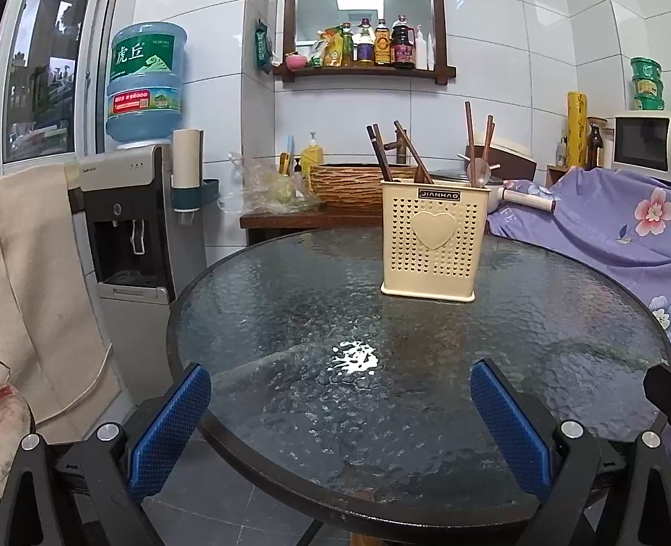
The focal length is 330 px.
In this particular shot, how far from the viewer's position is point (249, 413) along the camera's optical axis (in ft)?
0.794

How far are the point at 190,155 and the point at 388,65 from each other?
87.1 cm

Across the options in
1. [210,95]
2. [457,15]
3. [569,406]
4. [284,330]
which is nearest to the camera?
[569,406]

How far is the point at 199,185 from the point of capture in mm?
845

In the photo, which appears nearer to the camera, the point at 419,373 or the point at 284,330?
the point at 419,373

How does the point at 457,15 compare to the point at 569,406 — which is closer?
the point at 569,406

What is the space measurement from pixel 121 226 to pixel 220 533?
3.080ft

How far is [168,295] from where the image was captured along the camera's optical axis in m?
0.882

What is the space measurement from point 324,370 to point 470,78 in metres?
1.423

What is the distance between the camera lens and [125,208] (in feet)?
2.568

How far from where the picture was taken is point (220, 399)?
0.837 feet

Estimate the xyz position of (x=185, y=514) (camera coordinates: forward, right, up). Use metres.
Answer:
(0.671, -0.438, -0.699)

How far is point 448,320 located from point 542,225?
729 mm

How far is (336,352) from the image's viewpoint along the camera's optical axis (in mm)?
329

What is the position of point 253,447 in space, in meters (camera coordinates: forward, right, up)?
(0.209, -0.060, -0.128)

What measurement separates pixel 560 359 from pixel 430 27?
1.444 meters

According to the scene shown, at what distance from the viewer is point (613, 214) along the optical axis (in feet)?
2.533

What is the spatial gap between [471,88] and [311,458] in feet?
4.909

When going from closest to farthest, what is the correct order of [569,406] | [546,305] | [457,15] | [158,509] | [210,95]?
[569,406]
[546,305]
[158,509]
[210,95]
[457,15]

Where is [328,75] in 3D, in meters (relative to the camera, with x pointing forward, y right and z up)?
(1.213, -0.035, 0.845)

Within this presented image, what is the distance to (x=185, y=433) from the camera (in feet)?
0.286

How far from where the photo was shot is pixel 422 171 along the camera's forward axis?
0.429 metres
